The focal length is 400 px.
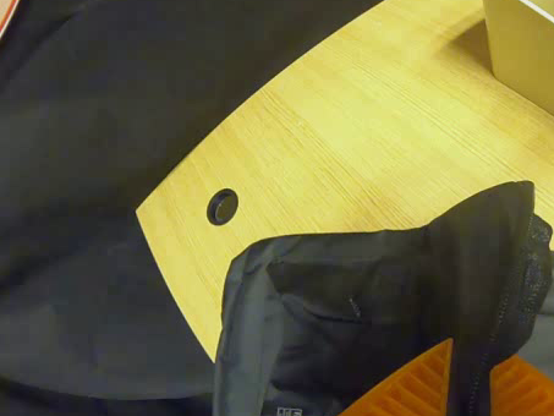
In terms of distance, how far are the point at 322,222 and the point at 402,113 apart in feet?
0.61

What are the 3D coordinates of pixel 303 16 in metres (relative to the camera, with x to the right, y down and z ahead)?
(0.013, -0.312, 0.519)

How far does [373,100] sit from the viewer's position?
0.49 meters

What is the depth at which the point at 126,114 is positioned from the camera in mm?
508

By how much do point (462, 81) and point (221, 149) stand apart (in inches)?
14.40

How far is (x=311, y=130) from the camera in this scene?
524mm

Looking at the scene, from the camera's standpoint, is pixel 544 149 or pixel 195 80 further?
pixel 195 80

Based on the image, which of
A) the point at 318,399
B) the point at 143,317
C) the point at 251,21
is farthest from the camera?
the point at 143,317

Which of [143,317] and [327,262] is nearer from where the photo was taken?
[327,262]

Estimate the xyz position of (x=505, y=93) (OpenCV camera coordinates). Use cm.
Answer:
(27.0, -16.5, 40.1)

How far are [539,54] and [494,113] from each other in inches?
4.66

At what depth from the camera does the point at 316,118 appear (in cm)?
52.8

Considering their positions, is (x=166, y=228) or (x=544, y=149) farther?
(x=166, y=228)

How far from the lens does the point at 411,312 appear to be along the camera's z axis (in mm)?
308

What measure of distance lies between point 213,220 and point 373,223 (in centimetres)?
23.5

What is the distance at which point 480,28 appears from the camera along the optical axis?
1.486 ft

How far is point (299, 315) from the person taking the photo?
0.35 metres

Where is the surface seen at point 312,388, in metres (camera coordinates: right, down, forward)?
(0.017, 0.189, 0.335)

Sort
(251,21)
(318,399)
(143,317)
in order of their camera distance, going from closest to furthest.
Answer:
(318,399) < (251,21) < (143,317)

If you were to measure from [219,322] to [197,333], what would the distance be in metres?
0.04

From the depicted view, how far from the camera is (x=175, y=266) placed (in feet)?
1.86

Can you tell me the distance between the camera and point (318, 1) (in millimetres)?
506

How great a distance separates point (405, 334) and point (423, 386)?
0.738 ft
